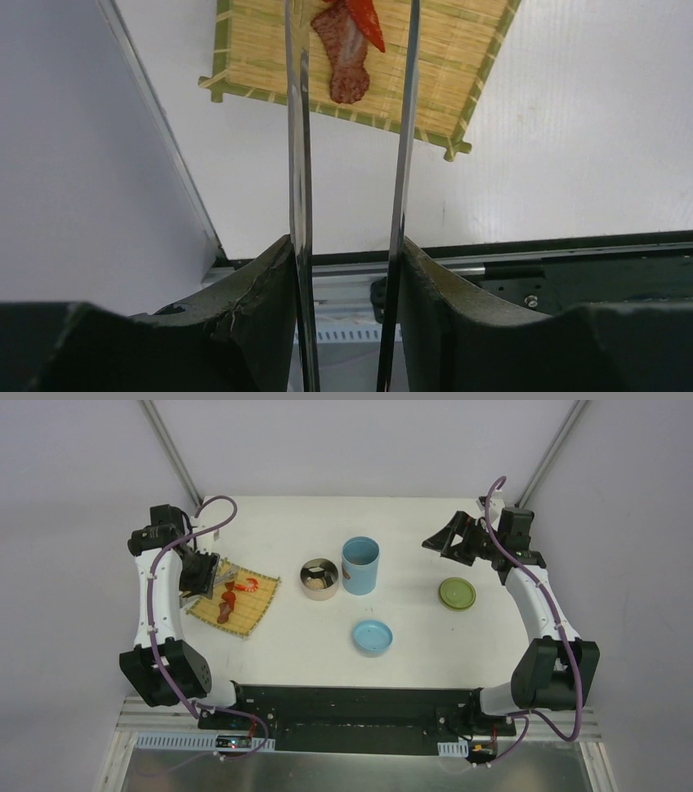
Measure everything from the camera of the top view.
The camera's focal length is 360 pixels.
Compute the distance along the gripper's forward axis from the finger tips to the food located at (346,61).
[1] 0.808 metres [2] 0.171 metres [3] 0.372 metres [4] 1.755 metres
[2]

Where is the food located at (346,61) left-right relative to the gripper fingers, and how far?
left 0.002 metres

